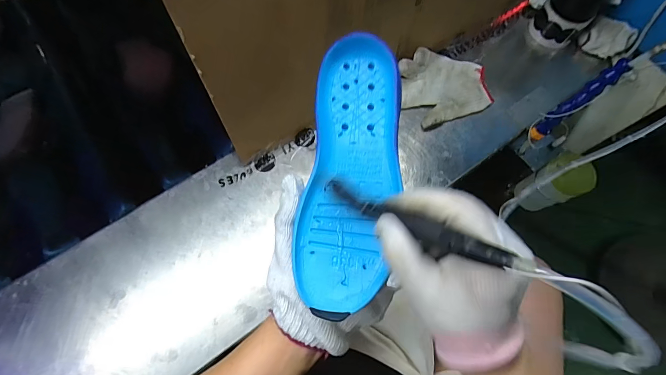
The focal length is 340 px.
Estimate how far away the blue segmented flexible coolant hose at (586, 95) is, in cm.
49.8
